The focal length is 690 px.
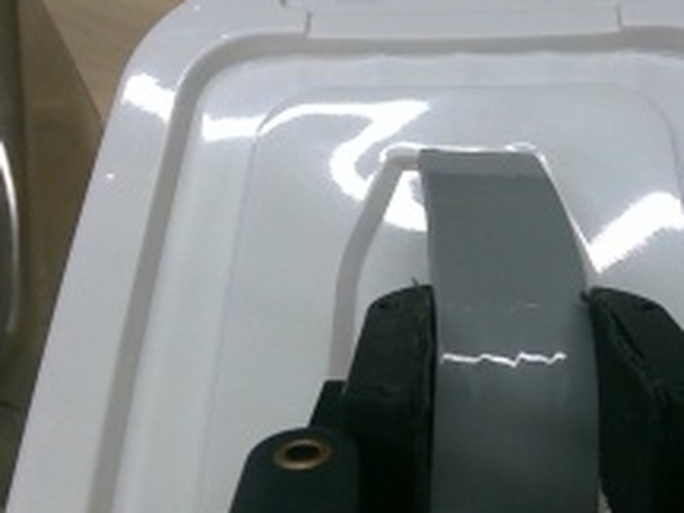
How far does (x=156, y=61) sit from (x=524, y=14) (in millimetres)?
105

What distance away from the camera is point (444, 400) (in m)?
0.092

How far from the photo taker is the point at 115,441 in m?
0.159

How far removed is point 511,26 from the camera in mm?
192

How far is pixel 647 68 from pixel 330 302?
0.110 metres

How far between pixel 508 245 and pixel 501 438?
0.139 ft

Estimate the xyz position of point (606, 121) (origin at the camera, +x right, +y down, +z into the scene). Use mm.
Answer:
(72, -37, 181)

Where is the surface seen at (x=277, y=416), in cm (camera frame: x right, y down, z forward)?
(-1.5, 3.8, 16.3)

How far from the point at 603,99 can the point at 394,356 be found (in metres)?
0.131

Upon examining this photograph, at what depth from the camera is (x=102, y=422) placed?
156mm

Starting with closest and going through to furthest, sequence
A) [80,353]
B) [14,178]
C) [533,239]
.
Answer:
[533,239], [80,353], [14,178]

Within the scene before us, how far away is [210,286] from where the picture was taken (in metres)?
0.181

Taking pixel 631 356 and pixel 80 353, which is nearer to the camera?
pixel 631 356

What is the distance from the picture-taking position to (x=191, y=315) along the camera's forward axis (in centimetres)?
17.9

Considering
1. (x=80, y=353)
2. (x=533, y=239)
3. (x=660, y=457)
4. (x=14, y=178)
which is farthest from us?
(x=14, y=178)

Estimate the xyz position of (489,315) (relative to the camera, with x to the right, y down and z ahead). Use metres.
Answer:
(0.022, 0.009, 0.103)

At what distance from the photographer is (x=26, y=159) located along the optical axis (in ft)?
0.660

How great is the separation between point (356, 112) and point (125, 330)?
0.083 meters

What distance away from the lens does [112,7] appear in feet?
1.345

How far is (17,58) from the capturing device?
8.46 inches

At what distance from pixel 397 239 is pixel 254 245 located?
0.122ft

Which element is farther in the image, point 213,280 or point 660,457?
point 213,280

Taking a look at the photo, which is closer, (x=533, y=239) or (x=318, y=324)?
(x=533, y=239)
